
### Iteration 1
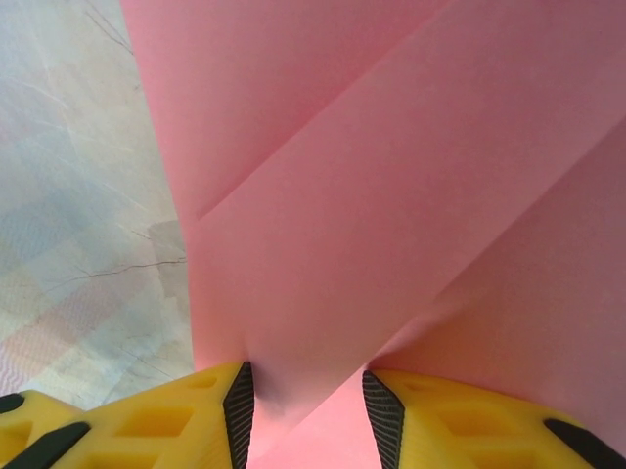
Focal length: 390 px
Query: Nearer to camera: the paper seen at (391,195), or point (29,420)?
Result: The paper seen at (391,195) is the nearer one.
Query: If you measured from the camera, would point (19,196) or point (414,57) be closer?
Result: Point (414,57) is closer.
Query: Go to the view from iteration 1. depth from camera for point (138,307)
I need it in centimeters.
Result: About 12.9 centimeters from the camera.
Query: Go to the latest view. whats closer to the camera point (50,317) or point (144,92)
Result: Point (144,92) is closer.

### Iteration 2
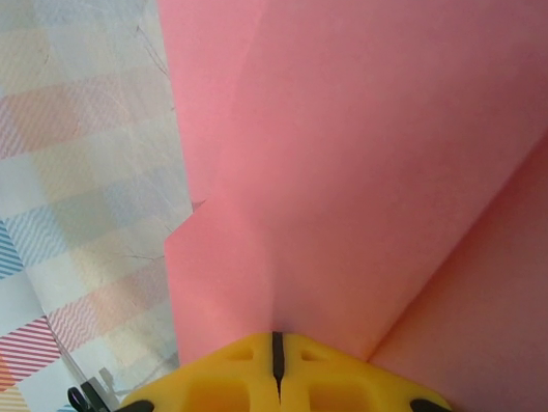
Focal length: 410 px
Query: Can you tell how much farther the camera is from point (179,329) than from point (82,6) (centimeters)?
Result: Looks like 3.3 centimeters.

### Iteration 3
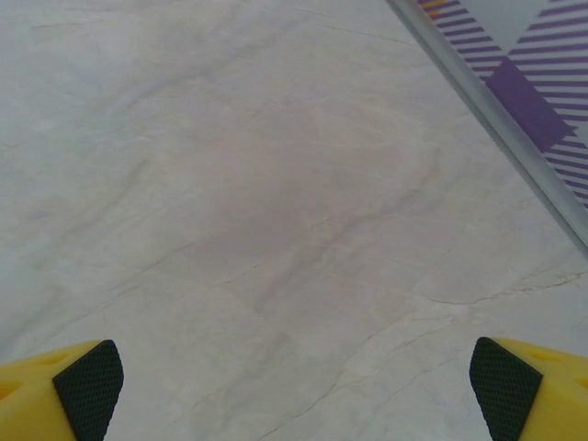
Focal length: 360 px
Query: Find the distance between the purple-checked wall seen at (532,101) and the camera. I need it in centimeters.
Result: I'd estimate 31.3 centimeters.
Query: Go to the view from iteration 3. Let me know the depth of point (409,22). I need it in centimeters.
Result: The depth is 31.6 centimeters.
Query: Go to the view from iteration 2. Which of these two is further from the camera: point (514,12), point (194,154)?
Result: Point (194,154).
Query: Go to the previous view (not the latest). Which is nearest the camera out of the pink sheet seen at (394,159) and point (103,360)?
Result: The pink sheet seen at (394,159) is in front.
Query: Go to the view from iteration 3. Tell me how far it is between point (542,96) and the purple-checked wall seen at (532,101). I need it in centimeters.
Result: Approximately 1.0 centimeters.
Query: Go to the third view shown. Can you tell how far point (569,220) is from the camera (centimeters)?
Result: Estimated at 25.0 centimeters.
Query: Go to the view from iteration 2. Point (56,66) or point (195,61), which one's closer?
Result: Point (195,61), I think.
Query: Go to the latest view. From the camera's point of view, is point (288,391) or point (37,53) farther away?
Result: point (37,53)
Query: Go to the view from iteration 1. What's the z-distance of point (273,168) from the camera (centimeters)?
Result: It's roughly 6.9 centimeters from the lens.
